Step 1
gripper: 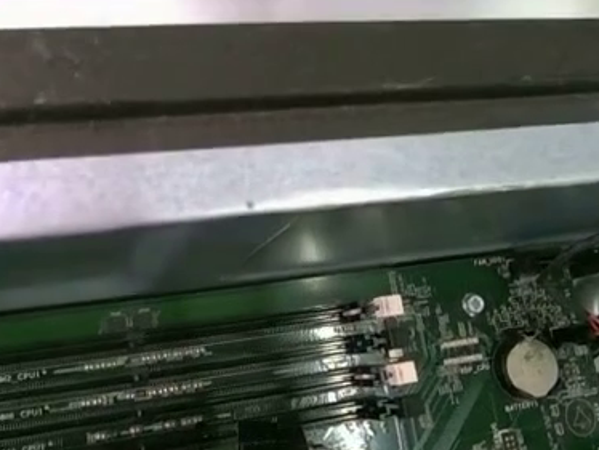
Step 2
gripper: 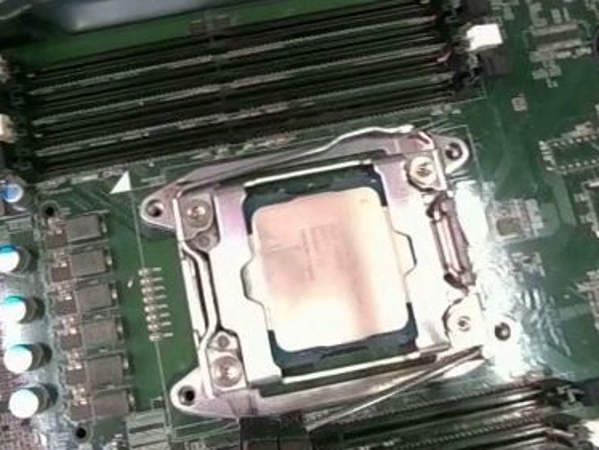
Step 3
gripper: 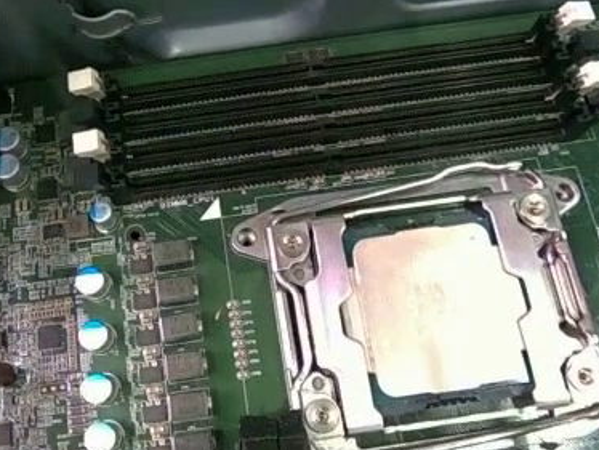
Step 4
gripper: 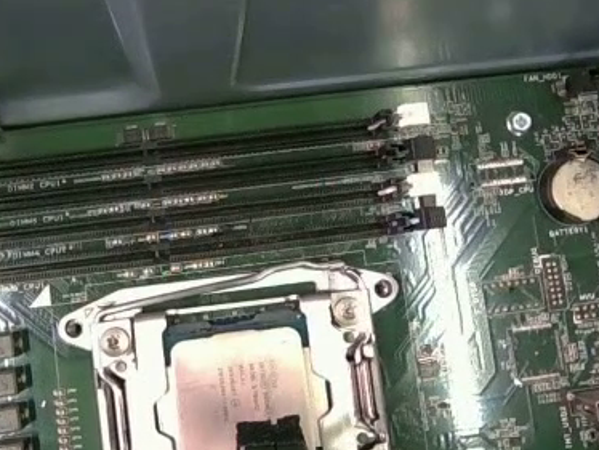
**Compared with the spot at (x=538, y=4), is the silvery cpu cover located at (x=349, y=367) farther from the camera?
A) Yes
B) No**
A

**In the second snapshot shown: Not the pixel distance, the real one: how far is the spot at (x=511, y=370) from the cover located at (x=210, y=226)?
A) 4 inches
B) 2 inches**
A

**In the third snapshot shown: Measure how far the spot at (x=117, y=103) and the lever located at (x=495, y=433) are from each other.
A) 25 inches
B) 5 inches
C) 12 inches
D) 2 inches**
B

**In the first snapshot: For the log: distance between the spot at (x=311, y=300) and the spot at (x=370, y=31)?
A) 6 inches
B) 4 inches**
A

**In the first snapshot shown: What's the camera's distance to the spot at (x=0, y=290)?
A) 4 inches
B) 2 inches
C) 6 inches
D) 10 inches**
C

